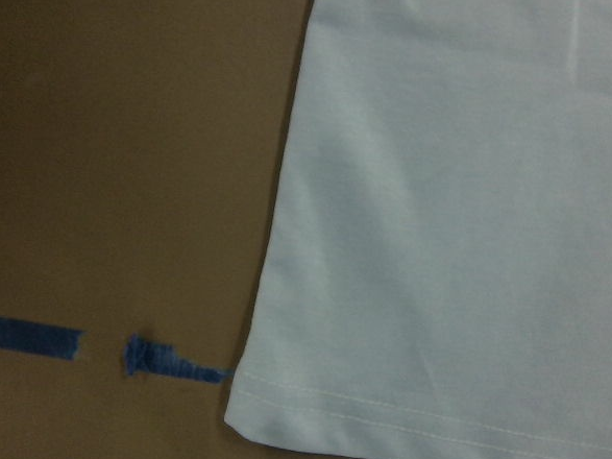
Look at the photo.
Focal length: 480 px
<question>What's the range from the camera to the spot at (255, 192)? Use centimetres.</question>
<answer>About 15.6 centimetres from the camera.</answer>
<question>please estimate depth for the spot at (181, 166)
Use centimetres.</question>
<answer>Its depth is about 15.2 centimetres.</answer>
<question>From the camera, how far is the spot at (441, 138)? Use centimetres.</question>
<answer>It's about 16.2 centimetres away.</answer>
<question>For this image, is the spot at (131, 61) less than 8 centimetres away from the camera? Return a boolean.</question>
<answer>false</answer>
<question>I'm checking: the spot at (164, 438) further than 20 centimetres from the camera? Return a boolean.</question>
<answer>false</answer>
